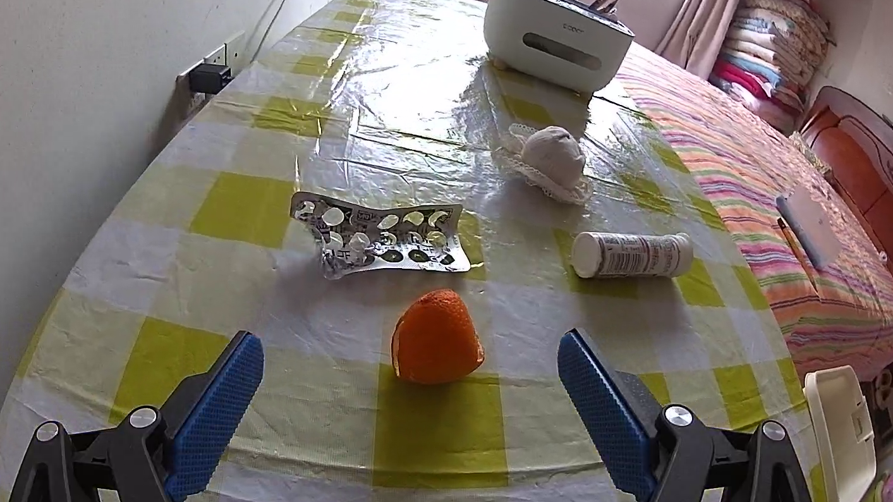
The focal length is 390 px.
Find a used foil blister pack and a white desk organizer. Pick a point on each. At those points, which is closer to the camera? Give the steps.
Used foil blister pack: pixel (385, 241), depth ≈ 21.3 cm
White desk organizer: pixel (556, 30), depth ≈ 41.6 cm
Compare the depths: 21.3 < 41.6
Answer: used foil blister pack
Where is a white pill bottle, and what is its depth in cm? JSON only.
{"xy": [632, 255], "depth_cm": 21.9}
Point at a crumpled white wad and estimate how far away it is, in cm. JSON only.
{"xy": [553, 162], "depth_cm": 26.8}
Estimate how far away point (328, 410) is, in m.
0.14
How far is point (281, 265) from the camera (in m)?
0.19
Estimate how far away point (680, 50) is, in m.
2.10
